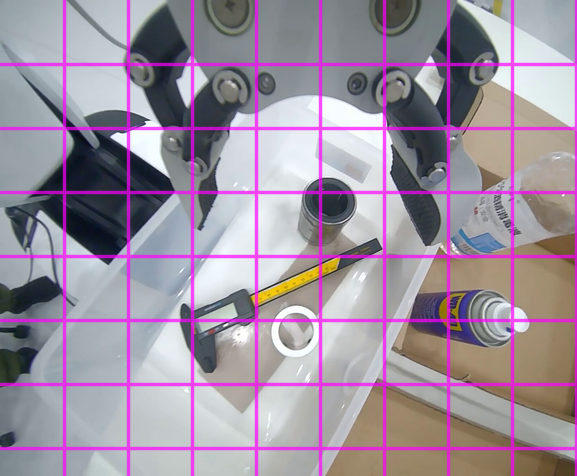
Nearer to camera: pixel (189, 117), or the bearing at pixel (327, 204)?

Pixel (189, 117).

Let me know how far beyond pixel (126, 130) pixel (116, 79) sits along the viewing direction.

Approx. 0.44 m.

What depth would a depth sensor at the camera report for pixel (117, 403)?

Approx. 0.18 m.

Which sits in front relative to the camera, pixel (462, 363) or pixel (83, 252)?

Pixel (462, 363).

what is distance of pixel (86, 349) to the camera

Approx. 0.15 m.

